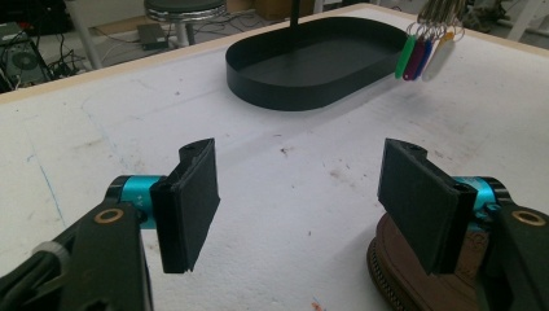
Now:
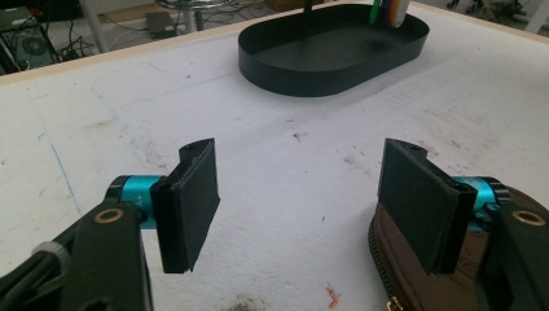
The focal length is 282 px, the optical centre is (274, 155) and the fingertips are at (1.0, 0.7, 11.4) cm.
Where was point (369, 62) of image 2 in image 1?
[355, 74]
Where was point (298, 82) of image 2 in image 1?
[285, 97]
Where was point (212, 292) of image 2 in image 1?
out of view
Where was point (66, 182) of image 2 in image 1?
[55, 204]
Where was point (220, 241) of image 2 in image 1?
[208, 260]
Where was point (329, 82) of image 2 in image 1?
[316, 95]
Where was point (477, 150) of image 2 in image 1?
[458, 160]
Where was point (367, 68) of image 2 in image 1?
[353, 80]
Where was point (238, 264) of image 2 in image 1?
[226, 283]
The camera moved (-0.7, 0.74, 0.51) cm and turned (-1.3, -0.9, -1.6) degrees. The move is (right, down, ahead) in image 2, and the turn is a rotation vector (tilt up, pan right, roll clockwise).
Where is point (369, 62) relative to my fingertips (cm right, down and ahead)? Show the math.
Same point in image 1: (355, 74)
Lens distortion: small
With the camera's turn undone = (355, 74) rotated by (1.3, 0.9, 1.6) degrees = (363, 69)
Parallax in y = 69 - 62 = 7 px, too small to triangulate
Estimated depth ~ 31.3 cm
Right of the camera = (x - centre x) * depth / focal length = (369 - 274) * 31.3 / 282 = 10.5 cm
Down from the camera = (y - centre y) * depth / focal length = (62 - 155) * 31.3 / 282 = -10.3 cm
From the fingertips = (right, down, depth) - fingertips = (10.5, -10.3, 31.3) - (1.0, 0.7, 11.4) = (9.5, -11.0, 19.9) cm
Between the fingers? no
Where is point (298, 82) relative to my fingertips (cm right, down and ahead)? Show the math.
Same point in image 1: (285, 97)
Lens distortion: small
With the camera's turn undone = (285, 97) rotated by (1.3, 0.9, 1.6) degrees = (291, 91)
Parallax in y = 91 - 82 = 9 px, too small to triangulate
Estimated depth ~ 28.8 cm
Right of the camera = (x - centre x) * depth / focal length = (298 - 274) * 28.8 / 282 = 2.5 cm
Down from the camera = (y - centre y) * depth / focal length = (82 - 155) * 28.8 / 282 = -7.5 cm
From the fingertips = (right, down, depth) - fingertips = (2.5, -7.5, 28.8) - (1.0, 0.7, 11.4) = (1.5, -8.2, 17.4) cm
Between the fingers? no
